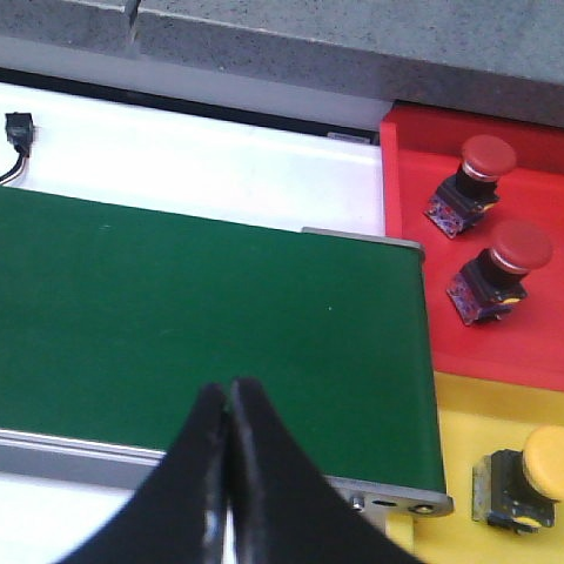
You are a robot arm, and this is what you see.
- If the gripper's lateral error is its position minus the yellow button near column 563, row 467's, with leftward positive in the camera view, is that error negative or positive?
- positive
- Suppose a depth sensor's output is colored so far things are bright and near things are dark. Which of the red button near column 487, row 153 or the yellow button near column 563, row 467 shows up darker?
- the yellow button
- If air were blown at the red button near column 487, row 153 from the outside inward toward the photo's middle, which way would the red button near column 487, row 153 be pushed, left or right?
- left
